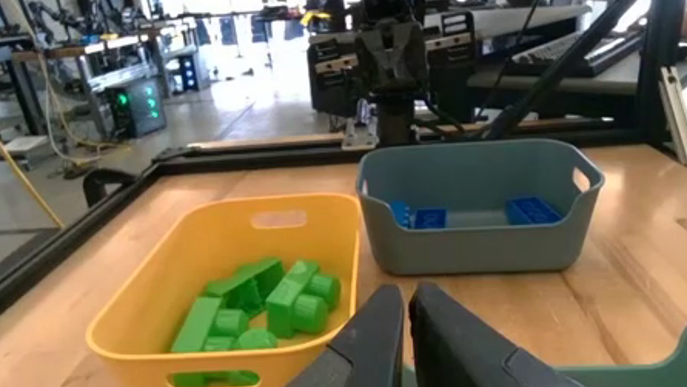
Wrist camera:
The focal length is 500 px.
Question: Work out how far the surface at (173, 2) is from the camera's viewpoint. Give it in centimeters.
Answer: 503.2 centimeters.

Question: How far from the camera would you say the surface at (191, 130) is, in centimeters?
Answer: 446.1 centimeters.

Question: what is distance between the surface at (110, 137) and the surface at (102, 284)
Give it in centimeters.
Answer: 460.6 centimeters.

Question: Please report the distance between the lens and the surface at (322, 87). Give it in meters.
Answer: 0.577 meters.

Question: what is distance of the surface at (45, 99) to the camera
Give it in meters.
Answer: 4.618 meters.

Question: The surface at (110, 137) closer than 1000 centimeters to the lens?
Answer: Yes.

